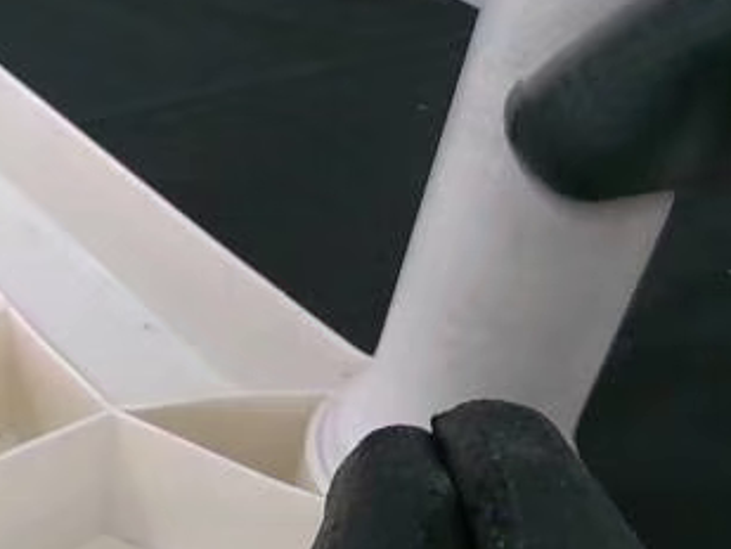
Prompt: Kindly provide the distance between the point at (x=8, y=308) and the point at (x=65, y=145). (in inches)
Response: I'd say 3.2in.

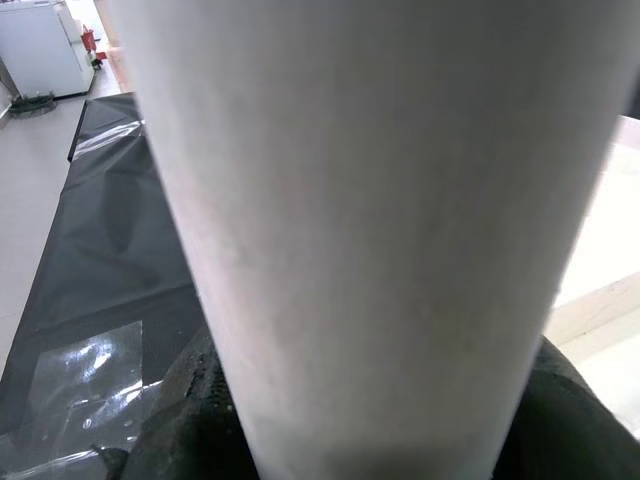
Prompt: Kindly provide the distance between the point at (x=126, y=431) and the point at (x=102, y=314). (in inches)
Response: I'd say 3.5in.

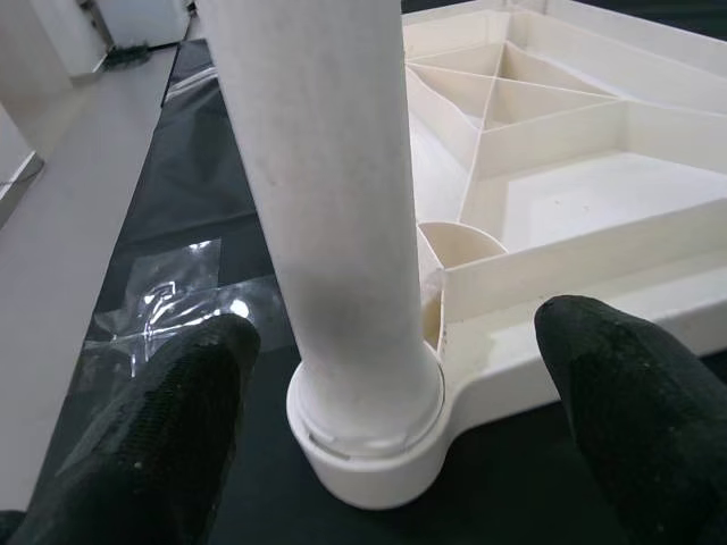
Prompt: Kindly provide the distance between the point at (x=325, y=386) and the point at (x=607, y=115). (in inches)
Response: I'd say 10.5in.

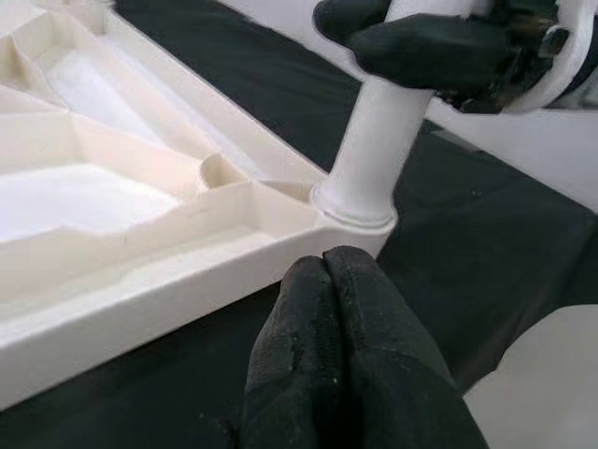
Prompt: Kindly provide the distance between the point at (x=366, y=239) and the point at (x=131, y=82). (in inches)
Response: I'd say 10.2in.

